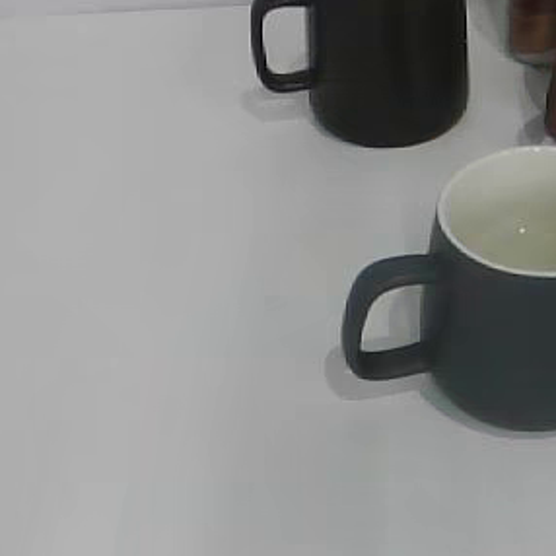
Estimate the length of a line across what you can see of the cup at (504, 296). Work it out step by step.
Physical size ≈ 10.7 cm
Edges: (466, 411), (554, 147)
Apparent size = sqrt((554 - 466)^2 + (411 - 147)^2) = 278 px
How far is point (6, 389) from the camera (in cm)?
40.3
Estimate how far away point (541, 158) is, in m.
0.37
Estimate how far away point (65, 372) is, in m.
0.41
